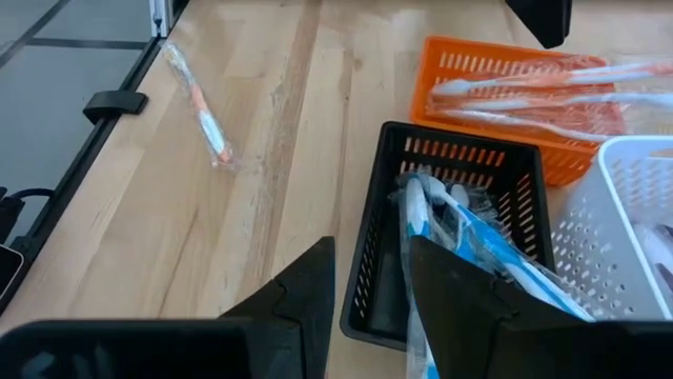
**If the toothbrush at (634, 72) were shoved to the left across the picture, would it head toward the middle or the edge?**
the middle

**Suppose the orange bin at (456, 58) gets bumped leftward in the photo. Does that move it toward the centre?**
yes

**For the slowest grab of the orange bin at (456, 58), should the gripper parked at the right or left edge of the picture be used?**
left

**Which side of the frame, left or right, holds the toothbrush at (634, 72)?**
right

